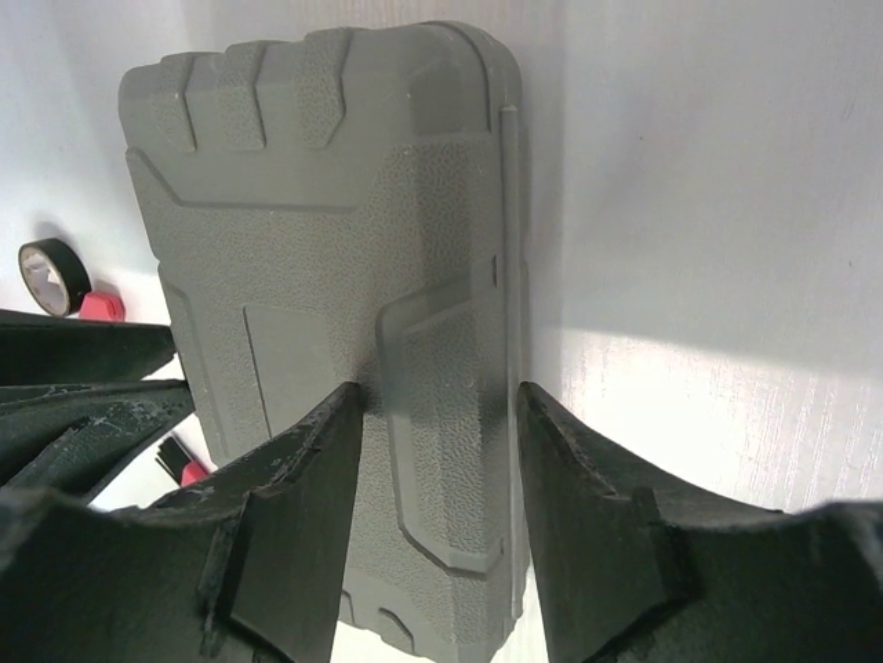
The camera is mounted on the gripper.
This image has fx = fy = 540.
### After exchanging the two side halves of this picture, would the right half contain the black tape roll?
yes

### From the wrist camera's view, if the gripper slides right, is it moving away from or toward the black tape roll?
away from

